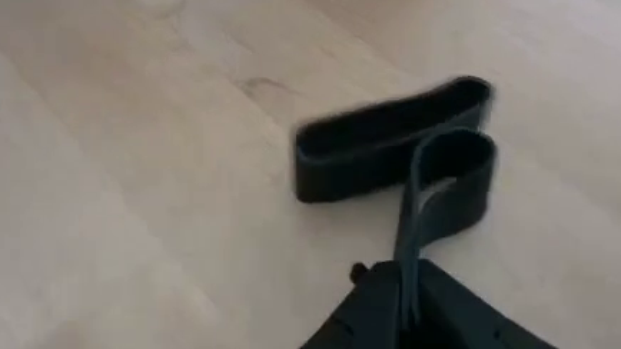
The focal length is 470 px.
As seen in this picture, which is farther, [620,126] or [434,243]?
[620,126]

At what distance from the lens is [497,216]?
0.121m

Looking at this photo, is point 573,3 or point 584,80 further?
point 573,3

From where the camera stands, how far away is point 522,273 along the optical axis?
111 mm

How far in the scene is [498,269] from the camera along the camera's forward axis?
11.2cm

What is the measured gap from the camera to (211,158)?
0.434ft

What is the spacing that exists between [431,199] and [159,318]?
70 millimetres

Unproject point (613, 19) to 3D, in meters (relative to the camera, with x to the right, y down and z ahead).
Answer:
(0.122, -0.063, 0.176)

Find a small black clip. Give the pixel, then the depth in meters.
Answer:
(388, 155), 0.119 meters

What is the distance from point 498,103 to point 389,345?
10.9cm

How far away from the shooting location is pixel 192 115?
0.142 metres

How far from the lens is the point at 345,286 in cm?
10.9

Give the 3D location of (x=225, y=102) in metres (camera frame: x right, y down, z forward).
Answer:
(-0.026, -0.022, 0.145)

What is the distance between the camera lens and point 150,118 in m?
0.141

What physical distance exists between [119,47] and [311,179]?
86 mm

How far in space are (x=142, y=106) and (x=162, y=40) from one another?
0.100 feet

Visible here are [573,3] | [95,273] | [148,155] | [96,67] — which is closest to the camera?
[95,273]

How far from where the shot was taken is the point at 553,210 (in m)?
0.122
